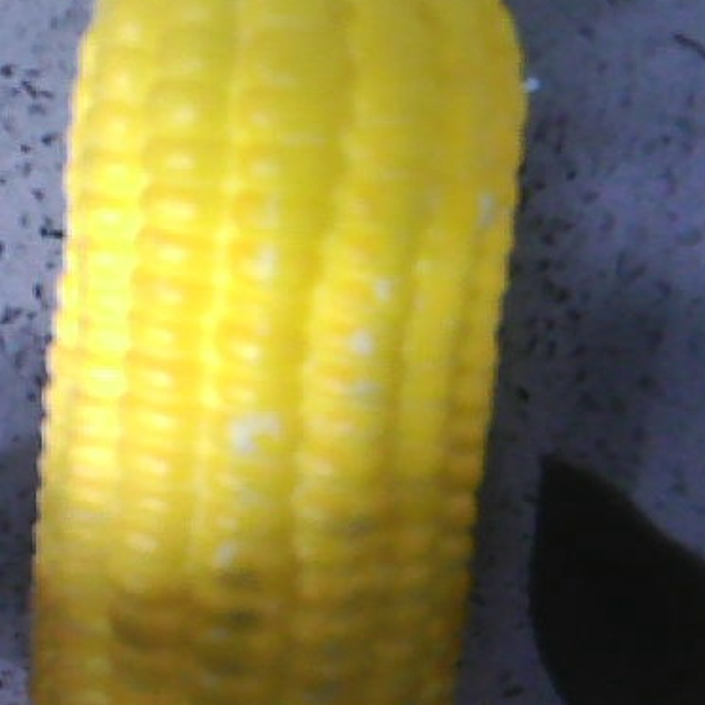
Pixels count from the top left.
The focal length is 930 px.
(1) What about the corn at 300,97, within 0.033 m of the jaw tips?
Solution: nope
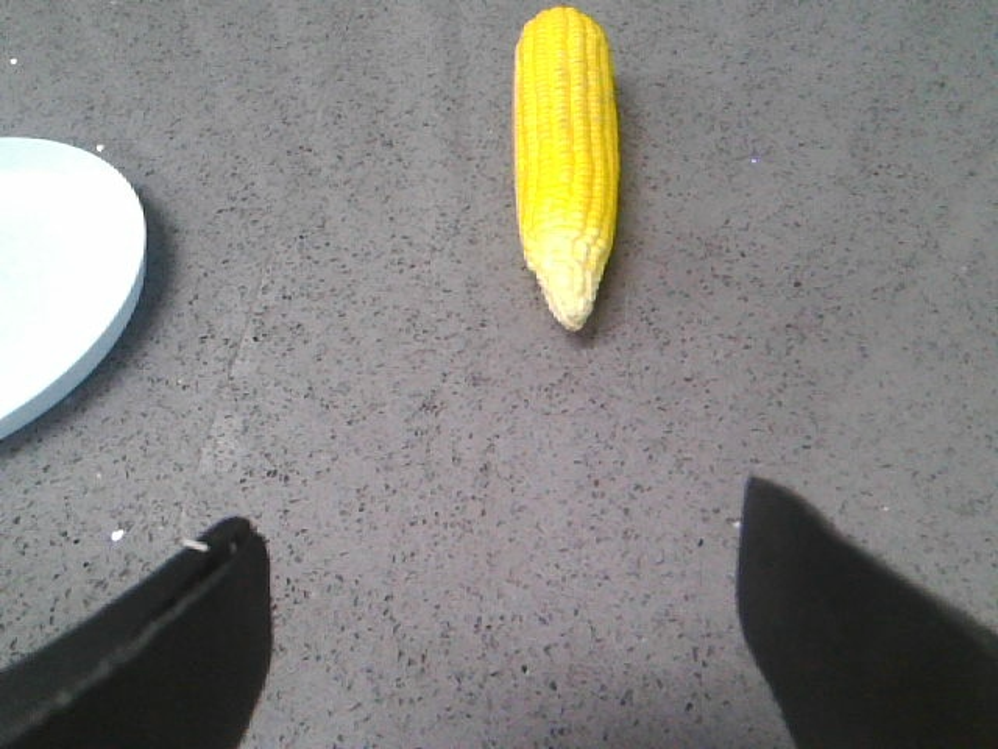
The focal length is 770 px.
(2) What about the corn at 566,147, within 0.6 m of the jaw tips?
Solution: yep
